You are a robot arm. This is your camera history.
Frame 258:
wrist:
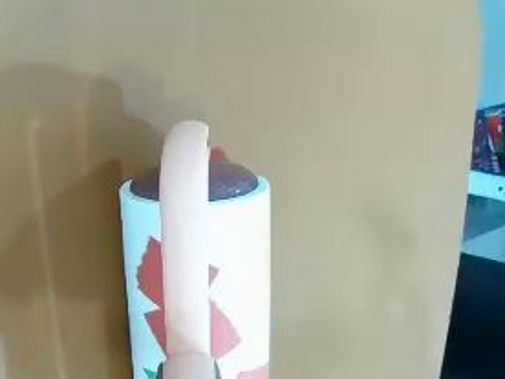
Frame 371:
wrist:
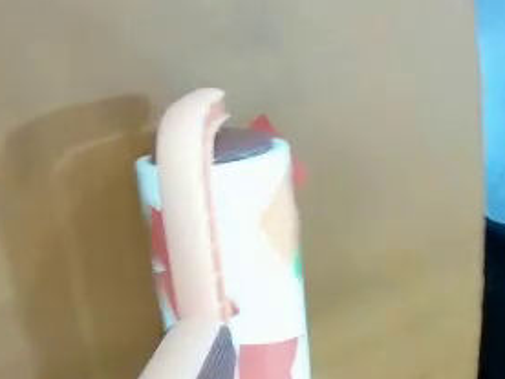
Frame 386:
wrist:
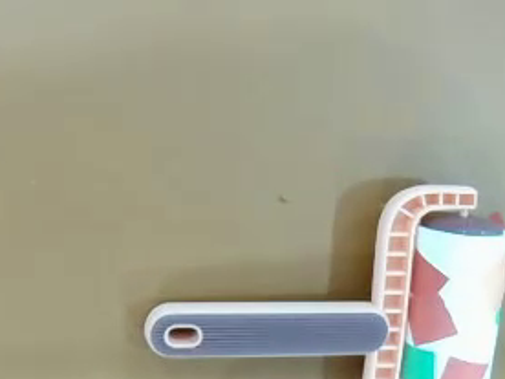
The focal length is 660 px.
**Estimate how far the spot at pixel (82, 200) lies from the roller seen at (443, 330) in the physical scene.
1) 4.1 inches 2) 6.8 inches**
2

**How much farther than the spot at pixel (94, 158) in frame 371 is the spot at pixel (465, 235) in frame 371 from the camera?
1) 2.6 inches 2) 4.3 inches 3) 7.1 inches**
2

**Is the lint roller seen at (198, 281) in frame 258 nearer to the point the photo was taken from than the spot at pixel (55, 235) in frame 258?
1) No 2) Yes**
2

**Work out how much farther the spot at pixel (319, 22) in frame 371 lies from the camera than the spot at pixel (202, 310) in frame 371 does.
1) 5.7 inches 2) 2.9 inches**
2

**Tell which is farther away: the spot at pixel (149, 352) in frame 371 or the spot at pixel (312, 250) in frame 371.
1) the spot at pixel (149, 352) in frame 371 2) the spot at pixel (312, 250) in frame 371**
2

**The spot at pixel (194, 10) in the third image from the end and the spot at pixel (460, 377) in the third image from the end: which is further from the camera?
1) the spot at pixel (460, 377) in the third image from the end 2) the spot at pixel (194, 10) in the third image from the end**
1

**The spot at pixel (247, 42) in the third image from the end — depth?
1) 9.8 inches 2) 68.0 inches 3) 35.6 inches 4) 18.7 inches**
1

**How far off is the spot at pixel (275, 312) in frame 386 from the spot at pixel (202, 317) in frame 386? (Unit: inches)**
1.3 inches

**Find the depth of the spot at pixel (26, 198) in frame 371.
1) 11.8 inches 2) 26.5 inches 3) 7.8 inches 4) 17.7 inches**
3

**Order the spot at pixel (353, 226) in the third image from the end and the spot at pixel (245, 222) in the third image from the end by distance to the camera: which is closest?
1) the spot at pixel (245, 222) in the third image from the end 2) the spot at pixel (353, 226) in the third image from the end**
1

